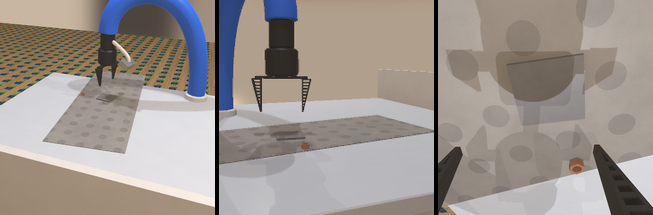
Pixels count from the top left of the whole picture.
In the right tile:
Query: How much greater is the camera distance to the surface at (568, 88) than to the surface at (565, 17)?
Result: about 27 mm
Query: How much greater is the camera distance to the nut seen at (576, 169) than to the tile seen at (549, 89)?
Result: about 58 mm
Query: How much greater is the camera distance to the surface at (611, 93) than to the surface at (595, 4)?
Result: about 39 mm
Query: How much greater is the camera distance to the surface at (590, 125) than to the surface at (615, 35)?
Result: about 47 mm
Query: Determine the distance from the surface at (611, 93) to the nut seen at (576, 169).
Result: about 103 mm
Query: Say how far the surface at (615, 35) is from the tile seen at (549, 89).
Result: about 67 mm
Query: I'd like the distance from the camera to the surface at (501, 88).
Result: about 166 mm
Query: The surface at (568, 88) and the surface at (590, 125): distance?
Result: about 52 mm
